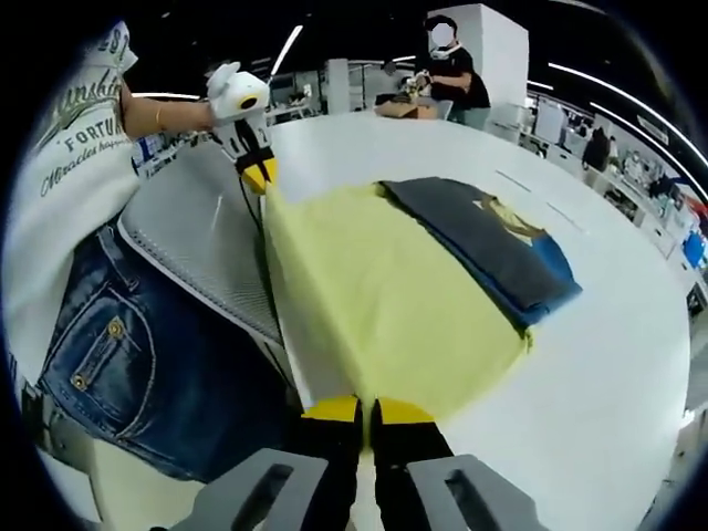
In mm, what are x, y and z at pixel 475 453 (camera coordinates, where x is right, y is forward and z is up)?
(80, 123, -120)

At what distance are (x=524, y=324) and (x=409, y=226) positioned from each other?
7.38 inches

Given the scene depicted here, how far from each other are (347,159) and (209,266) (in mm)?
459

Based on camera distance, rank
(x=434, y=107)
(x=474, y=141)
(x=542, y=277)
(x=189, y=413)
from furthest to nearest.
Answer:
(x=434, y=107) → (x=474, y=141) → (x=542, y=277) → (x=189, y=413)

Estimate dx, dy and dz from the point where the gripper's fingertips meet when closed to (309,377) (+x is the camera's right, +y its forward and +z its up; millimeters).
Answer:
(-54, 45, -17)

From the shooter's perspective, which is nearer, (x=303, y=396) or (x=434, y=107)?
(x=303, y=396)

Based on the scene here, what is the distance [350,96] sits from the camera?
4144 mm

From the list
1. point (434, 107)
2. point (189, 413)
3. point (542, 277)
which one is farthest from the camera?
point (434, 107)

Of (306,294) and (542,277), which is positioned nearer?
(306,294)

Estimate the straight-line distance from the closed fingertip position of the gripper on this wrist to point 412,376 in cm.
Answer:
4.9

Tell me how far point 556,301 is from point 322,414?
0.267 m

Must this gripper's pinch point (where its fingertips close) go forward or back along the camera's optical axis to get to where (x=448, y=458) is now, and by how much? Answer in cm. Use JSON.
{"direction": "back", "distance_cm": 7.3}

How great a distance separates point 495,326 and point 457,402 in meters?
0.083

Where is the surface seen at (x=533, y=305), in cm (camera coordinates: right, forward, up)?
(17.9, 19.9, -2.0)

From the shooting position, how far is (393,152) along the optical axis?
55.4cm

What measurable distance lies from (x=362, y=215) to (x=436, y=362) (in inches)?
8.91

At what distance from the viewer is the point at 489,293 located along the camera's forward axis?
0.721ft

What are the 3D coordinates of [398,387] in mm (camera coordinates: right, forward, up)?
(26, 162, -75)

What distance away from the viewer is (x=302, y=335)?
199 mm

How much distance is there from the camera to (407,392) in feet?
0.522

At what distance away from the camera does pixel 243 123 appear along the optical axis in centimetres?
23.3

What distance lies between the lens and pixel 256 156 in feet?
0.836

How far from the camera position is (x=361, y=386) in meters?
0.121

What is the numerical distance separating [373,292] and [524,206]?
0.371 meters

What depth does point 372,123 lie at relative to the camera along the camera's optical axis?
0.950 m

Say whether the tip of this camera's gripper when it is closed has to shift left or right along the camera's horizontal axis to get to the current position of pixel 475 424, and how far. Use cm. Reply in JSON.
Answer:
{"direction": "right", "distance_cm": 7.2}

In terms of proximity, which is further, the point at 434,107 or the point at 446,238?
the point at 434,107
